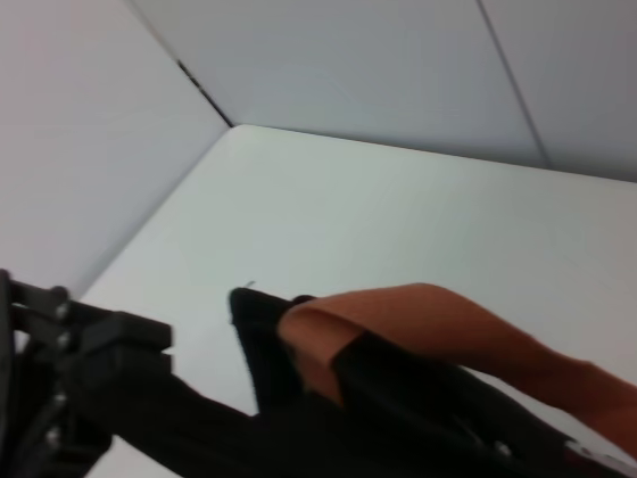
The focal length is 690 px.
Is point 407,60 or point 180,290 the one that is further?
point 180,290

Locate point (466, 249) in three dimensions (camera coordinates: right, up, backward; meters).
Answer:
(0.107, -0.008, -0.494)

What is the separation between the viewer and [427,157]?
22.96 inches

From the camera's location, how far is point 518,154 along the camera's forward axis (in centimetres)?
53.1

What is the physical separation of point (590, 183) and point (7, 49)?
0.525 meters

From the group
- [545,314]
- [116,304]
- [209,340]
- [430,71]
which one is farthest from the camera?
[116,304]

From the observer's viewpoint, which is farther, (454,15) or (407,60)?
(407,60)

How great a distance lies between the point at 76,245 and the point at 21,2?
240mm

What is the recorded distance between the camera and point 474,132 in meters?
0.541

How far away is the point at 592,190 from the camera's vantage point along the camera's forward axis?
46.9 cm

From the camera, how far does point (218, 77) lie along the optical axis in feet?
2.416

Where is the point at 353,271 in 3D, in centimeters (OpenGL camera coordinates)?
(2.7, -2.5, -53.9)

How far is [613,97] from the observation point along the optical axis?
42.4 centimetres

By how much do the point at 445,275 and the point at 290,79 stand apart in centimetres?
26.1

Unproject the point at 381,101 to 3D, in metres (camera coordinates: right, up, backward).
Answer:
(0.054, 0.117, -0.584)

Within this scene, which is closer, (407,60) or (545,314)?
(545,314)

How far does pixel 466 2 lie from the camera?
0.431m

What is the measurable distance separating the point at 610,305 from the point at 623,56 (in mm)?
144

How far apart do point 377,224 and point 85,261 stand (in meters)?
0.343

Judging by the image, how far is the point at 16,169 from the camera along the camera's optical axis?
67.6cm

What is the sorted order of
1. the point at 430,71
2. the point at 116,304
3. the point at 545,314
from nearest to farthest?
the point at 545,314 < the point at 430,71 < the point at 116,304

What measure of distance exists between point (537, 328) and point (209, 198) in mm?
403

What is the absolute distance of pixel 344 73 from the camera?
580mm
